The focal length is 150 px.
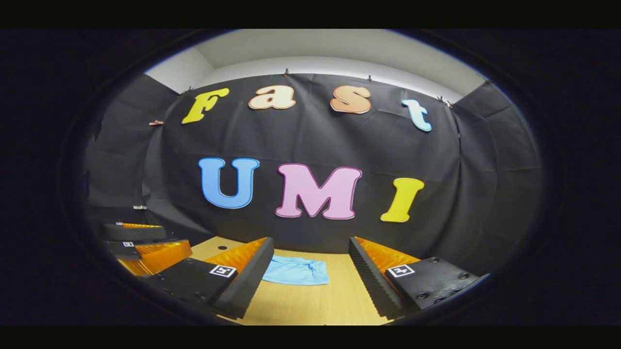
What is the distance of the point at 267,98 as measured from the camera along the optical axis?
59.6 cm

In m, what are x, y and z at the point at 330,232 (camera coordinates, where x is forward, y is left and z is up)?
(0.709, -0.098, -0.266)

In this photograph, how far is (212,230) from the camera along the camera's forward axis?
724mm

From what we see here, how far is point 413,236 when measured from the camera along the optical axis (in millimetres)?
702

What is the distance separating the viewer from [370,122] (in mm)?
581

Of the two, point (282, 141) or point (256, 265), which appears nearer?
point (256, 265)

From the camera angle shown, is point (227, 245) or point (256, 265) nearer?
point (256, 265)

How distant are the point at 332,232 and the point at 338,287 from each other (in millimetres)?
331

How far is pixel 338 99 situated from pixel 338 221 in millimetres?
679

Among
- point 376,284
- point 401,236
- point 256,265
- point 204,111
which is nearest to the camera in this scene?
point 376,284

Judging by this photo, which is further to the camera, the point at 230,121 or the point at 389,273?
the point at 230,121

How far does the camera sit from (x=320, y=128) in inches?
23.56

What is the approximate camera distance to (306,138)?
1.994 feet

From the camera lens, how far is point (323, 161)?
24.63 inches

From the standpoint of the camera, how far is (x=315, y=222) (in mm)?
697

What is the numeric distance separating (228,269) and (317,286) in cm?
62.6

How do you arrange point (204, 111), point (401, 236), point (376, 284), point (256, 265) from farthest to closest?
point (401, 236), point (204, 111), point (256, 265), point (376, 284)

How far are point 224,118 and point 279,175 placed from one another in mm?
470

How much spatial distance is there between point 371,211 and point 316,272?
443mm

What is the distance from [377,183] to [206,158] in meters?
0.856

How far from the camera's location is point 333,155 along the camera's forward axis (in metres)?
0.619

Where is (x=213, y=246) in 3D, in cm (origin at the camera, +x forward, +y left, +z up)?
(66.0, 59.5, -42.3)

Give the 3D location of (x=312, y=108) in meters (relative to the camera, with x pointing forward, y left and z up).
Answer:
(0.585, -0.006, 0.403)
